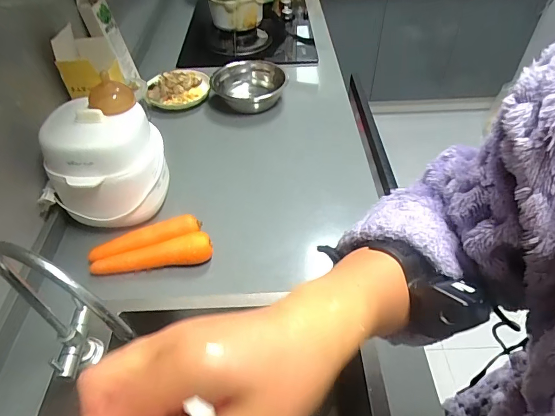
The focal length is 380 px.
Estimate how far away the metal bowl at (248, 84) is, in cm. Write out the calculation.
Endpoints: (209, 85), (286, 85)
Real size ≈ 20.2 cm
Size in the image = 286 - 209 = 77 px
Distance from the camera = focal length · real size / size in the image = 380 · 20.2 / 77 = 99.7 cm
